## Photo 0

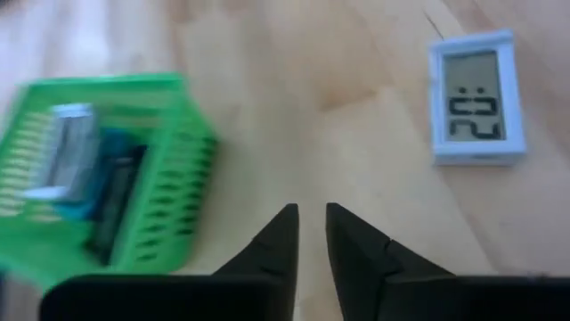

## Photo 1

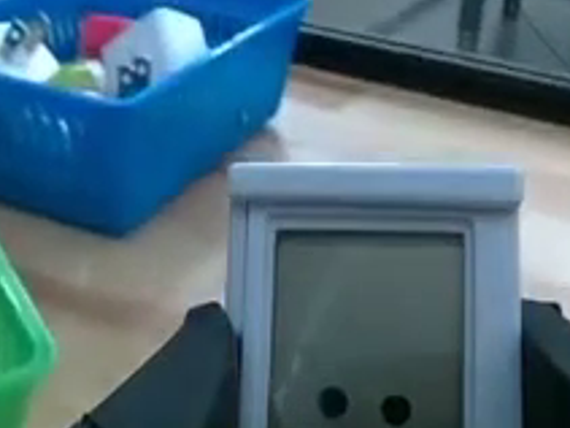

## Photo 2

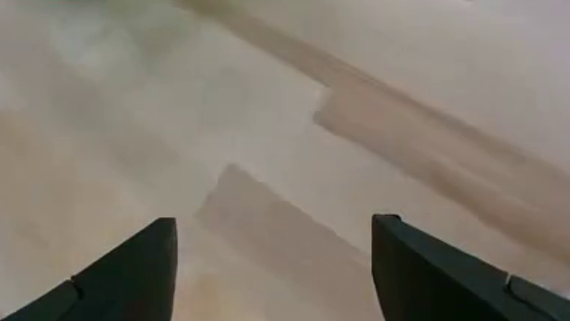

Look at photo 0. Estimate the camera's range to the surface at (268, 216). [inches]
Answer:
6.4 inches
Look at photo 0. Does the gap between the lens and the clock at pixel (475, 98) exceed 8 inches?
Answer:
no
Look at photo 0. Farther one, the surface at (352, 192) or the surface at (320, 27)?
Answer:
the surface at (320, 27)
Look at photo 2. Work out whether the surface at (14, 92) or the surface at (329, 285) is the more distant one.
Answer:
the surface at (14, 92)
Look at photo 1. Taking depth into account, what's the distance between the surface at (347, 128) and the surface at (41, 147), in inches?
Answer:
6.1 inches
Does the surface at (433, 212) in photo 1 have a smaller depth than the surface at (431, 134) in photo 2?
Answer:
yes
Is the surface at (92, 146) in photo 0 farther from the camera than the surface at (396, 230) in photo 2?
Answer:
yes
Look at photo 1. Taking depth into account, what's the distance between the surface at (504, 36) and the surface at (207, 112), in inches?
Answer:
111.5 inches
